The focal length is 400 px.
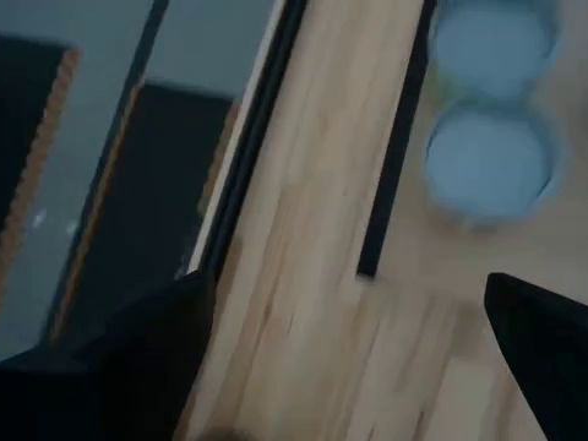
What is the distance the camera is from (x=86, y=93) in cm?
172.4

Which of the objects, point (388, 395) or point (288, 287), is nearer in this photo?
point (388, 395)

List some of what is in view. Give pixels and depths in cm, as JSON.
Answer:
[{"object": "cans", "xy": [489, 159], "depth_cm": 19.1}]

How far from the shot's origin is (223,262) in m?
0.448

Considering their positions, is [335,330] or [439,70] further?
[335,330]

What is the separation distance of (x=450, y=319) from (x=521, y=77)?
0.245 metres

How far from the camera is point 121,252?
4.999 ft

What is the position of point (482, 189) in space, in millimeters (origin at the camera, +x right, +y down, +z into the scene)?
(93, -15, 189)

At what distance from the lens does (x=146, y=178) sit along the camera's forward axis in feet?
5.050

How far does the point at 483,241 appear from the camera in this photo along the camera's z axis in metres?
0.234

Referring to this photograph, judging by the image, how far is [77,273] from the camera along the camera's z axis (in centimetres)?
157.7

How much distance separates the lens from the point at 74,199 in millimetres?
1649

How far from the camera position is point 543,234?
22.4cm

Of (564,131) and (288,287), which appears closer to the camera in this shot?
(564,131)

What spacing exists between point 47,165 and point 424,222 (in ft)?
6.101

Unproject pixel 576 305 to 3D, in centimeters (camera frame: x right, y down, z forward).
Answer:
(6.0, 1.8, 8.0)

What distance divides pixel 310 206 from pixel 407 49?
7.82 inches

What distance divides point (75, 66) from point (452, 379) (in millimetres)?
1948
